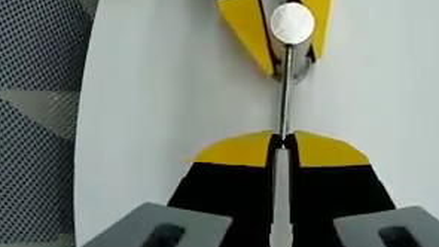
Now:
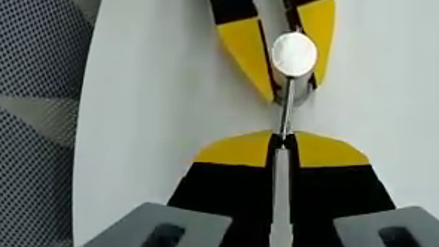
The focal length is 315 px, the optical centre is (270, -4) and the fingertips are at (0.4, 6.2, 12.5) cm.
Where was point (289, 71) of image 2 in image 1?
[288, 39]
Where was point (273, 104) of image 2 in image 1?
[272, 79]
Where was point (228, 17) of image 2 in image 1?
out of view
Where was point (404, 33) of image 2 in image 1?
[399, 12]
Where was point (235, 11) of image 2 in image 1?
out of view
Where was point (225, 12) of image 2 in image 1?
out of view
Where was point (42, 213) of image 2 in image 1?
[45, 206]
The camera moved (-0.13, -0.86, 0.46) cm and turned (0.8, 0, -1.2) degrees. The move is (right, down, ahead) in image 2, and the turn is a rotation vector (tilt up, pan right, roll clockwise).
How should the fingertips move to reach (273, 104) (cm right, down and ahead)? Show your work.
Same point in image 1: (272, 79)
Lens distortion: too large to triangulate
Estimated depth ~ 17.8 cm
Right of the camera ~ 0.2 cm
Down from the camera ~ 6.4 cm
From the fingertips = (right, down, depth) - fingertips = (0.2, 6.4, 17.8) - (0.4, 6.2, 12.5) = (-0.2, 0.2, 5.3) cm
Would the fingertips close on that exact spot? no
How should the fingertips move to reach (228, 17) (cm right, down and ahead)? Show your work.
Same point in image 1: out of view, so can't triangulate
Estimated depth ~ 15.0 cm
Right of the camera = (x - centre x) * depth / focal length = (228 - 270) * 15.0 / 315 = -2.0 cm
Down from the camera = (y - centre y) * depth / focal length = (17 - (-4)) * 15.0 / 315 = 1.0 cm
From the fingertips = (right, down, depth) - fingertips = (-2.0, 1.0, 15.0) - (0.4, 6.2, 12.5) = (-2.4, -5.2, 2.5) cm
Would the fingertips close on that exact spot? no
